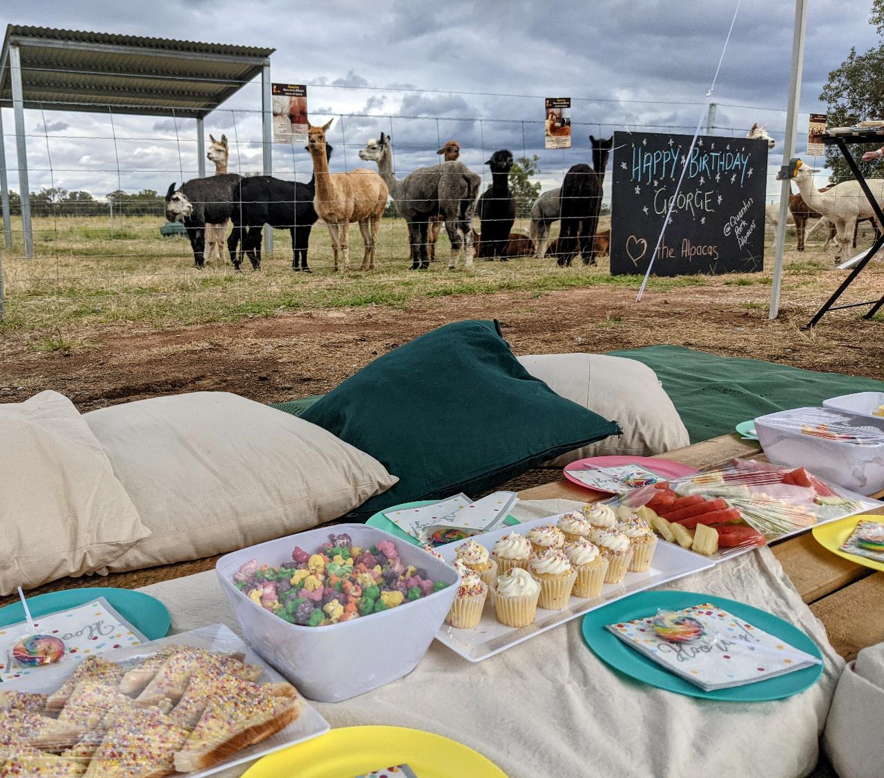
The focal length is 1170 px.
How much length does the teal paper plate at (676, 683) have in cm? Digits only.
24.3
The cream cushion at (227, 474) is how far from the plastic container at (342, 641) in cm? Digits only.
66.1
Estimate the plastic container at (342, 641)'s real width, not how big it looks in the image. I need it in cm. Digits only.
18.7
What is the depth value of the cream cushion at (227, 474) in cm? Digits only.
165.4
